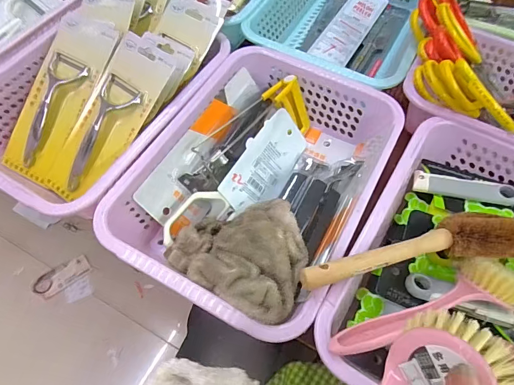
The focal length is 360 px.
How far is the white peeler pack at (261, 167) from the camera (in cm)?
47.9
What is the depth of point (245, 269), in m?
0.345
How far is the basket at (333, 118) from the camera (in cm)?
44.8
